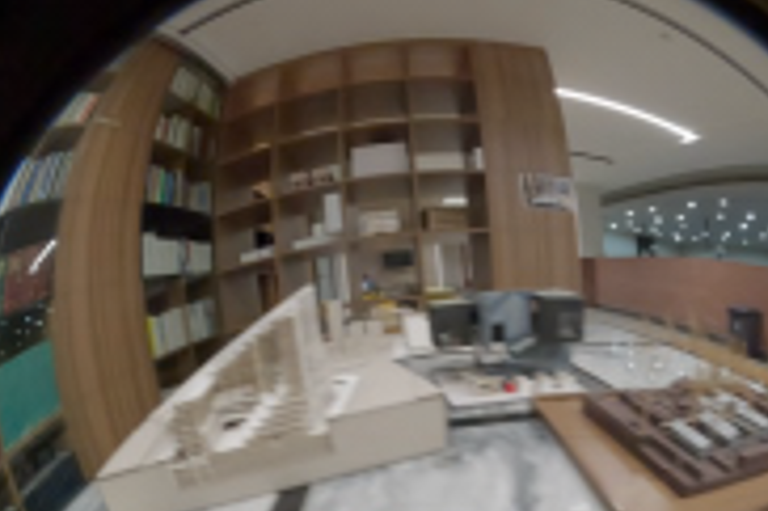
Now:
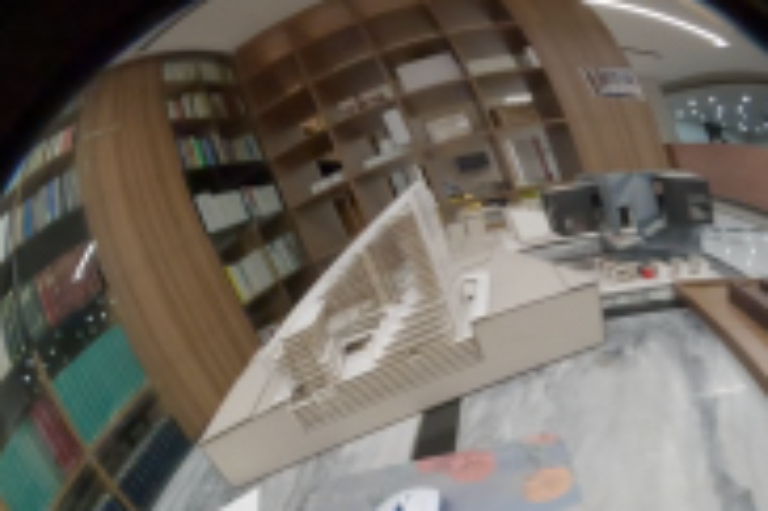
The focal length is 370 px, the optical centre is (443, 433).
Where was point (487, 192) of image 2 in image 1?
[399, 293]
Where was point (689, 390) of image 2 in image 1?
[514, 491]
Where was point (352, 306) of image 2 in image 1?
[237, 387]
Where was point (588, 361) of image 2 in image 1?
[427, 463]
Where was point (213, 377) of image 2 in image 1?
[113, 423]
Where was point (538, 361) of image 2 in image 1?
[381, 459]
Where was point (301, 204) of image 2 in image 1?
[228, 271]
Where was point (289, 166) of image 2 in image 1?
[229, 228]
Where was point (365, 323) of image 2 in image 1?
[244, 405]
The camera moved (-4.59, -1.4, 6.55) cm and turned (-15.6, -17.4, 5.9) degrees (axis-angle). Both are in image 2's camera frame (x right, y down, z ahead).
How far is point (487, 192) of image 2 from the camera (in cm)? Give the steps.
In image 1: (399, 293)
Lens distortion: too large to triangulate
Depth: about 276.8 cm
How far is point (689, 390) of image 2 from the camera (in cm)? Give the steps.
In image 1: (514, 491)
Lens distortion: too large to triangulate
Depth: about 31.8 cm
